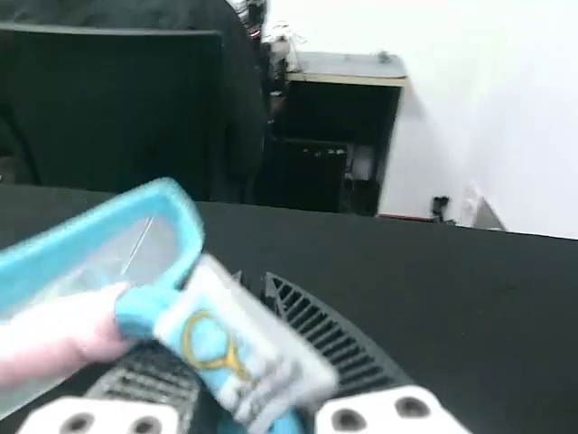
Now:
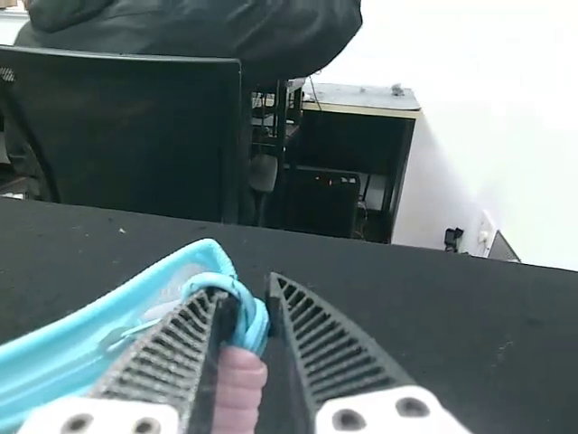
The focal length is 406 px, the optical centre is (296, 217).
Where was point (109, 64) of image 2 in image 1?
[86, 39]
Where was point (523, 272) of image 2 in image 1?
[506, 241]
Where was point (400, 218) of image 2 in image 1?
[387, 188]
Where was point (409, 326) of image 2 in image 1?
[398, 298]
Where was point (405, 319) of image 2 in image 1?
[394, 291]
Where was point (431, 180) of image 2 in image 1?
[417, 149]
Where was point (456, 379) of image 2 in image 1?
[443, 347]
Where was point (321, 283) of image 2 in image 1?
[311, 259]
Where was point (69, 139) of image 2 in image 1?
[48, 118]
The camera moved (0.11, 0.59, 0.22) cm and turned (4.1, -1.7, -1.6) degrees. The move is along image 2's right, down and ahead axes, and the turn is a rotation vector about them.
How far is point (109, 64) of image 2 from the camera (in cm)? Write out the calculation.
Same point in image 1: (86, 39)
Lens distortion: small
Without the rotation = (86, 39) rotated by (-4.1, 1.7, 1.6) degrees = (111, 70)
Disparity in y = 70 - 64 = 6 px, too small to triangulate
Depth by eye ≈ 56.9 cm
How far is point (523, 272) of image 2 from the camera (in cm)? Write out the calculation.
Same point in image 1: (506, 241)
Lens distortion: small
Without the rotation = (506, 241) rotated by (-4.1, 1.7, 1.6) degrees = (522, 277)
Disparity in y = 277 - 272 = 5 px, too small to triangulate
Depth by eye ≈ 40.4 cm
